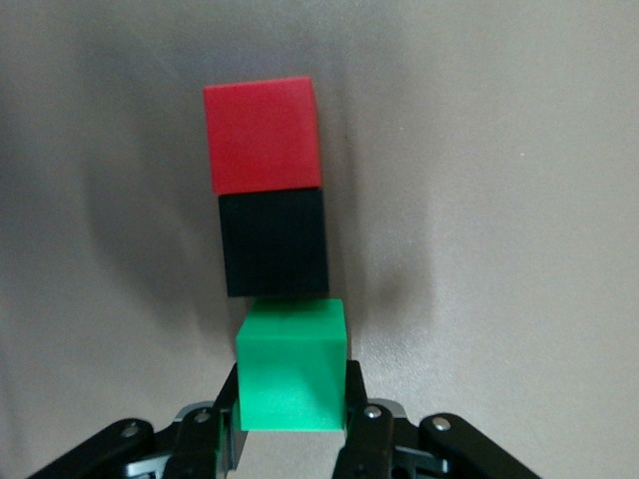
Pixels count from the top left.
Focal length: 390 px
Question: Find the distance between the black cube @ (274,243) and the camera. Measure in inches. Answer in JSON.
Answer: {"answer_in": 5.0}

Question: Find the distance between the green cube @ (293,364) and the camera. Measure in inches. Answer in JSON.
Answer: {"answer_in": 4.9}

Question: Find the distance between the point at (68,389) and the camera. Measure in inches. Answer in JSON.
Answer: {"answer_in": 6.9}

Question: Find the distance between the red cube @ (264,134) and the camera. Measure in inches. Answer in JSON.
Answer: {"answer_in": 4.8}

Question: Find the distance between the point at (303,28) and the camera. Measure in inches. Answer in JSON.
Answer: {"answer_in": 6.0}

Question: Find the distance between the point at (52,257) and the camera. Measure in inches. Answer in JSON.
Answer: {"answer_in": 6.6}

